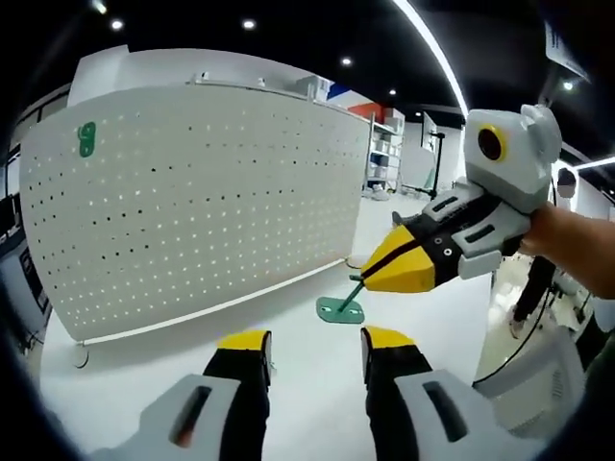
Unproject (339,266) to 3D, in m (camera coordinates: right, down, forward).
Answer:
(0.070, 0.082, 0.527)

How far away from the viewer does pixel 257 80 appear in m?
2.190

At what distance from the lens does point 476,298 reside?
400 mm

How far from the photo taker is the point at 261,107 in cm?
25.9

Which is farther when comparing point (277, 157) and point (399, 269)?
point (277, 157)

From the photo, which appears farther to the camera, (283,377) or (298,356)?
(298,356)

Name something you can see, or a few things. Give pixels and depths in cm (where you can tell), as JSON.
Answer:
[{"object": "green hook assembly", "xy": [339, 309]}, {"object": "white table", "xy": [307, 384], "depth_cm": 22.1}, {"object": "white perforated mounting plate", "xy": [211, 202], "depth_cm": 26.7}]

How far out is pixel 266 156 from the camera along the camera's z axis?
11.80 inches

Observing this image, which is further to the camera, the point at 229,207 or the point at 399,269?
the point at 229,207

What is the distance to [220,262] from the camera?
31.0 cm

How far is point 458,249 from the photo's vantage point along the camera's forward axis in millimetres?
103

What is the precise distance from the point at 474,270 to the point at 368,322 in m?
0.283

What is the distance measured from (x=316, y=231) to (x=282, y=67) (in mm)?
3242

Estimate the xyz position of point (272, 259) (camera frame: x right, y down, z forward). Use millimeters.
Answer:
(-78, 47, 384)

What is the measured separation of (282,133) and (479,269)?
12.61 inches

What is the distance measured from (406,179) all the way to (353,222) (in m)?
4.964

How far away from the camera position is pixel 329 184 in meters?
0.417

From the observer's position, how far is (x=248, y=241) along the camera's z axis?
33.4 centimetres
